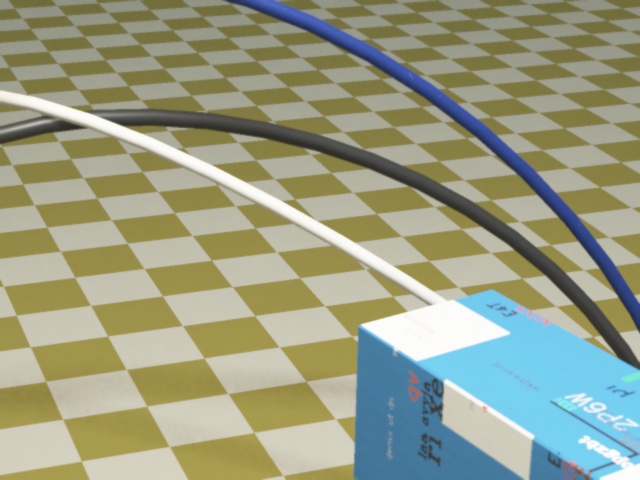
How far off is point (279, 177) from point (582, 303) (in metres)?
0.552

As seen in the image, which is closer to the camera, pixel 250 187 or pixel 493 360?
pixel 493 360

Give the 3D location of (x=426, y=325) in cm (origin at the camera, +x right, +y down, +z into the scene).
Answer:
(3.9, 3.1, 55.9)

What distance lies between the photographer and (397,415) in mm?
548

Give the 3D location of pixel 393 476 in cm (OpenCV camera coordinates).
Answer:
(2.7, 8.6, 55.9)

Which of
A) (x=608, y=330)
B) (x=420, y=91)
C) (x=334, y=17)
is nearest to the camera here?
(x=420, y=91)

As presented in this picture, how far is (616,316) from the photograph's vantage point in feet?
3.392

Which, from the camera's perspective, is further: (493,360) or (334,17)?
(334,17)

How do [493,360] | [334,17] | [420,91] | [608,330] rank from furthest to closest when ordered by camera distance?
[334,17] > [608,330] > [420,91] > [493,360]

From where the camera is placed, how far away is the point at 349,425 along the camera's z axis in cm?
88.7

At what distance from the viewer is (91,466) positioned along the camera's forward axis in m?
0.839

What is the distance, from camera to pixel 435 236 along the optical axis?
1.162 meters

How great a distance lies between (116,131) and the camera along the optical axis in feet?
2.170

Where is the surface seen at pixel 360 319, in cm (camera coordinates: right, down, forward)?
(2.7, 5.3, 102.2)

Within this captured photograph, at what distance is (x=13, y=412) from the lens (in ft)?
2.934

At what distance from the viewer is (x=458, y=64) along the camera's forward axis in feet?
5.293

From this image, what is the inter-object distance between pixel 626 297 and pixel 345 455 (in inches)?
8.41

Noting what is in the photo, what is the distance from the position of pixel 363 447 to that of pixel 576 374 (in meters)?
0.092

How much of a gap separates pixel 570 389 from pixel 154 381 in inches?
18.10

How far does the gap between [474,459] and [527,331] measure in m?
0.063

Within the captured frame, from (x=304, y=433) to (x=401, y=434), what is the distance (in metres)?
0.334

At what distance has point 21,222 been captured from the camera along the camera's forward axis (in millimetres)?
1173

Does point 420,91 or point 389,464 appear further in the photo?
point 420,91
